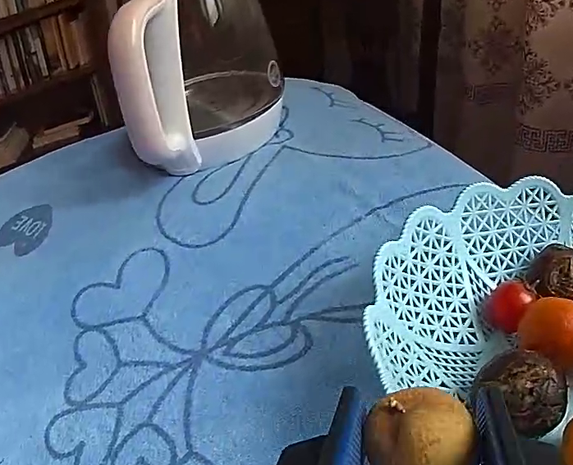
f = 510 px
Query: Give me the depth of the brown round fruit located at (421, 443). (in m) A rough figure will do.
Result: 0.10
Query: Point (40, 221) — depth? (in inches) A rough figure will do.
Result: 17
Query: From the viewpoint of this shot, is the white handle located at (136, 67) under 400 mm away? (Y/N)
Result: Y.
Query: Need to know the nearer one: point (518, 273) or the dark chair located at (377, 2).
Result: point (518, 273)
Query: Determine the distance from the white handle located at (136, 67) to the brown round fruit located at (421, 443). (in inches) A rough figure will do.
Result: 12
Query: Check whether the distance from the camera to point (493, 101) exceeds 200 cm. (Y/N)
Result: N.
